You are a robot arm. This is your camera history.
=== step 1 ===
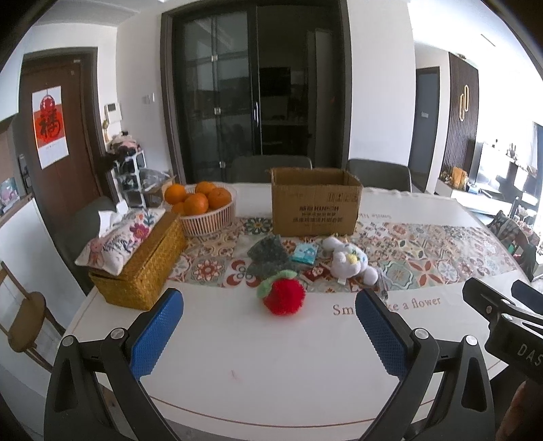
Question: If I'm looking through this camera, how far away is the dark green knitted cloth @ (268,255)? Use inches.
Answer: 18.6 inches

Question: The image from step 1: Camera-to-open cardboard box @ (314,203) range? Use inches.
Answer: 20.0 inches

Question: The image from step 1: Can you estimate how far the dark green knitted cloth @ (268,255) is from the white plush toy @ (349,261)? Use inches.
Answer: 7.1 inches

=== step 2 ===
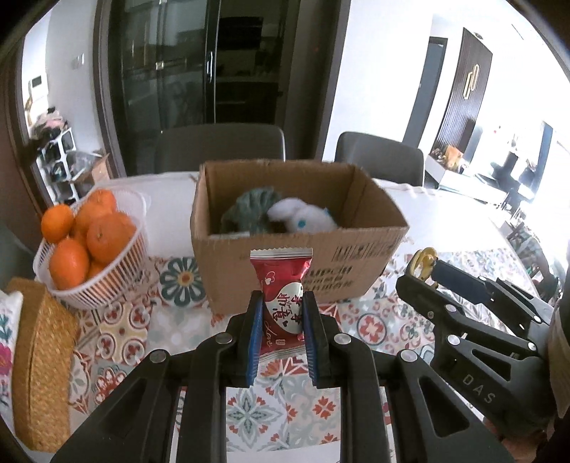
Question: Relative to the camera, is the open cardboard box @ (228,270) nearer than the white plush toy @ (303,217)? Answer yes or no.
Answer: Yes

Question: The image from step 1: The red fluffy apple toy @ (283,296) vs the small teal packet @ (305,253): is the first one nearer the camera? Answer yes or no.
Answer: Yes

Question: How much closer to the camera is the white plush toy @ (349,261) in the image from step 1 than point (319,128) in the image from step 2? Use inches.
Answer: 35.8 inches

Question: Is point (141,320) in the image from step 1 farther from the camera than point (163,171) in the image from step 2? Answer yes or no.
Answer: No

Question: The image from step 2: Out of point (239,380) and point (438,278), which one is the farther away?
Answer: Point (438,278)

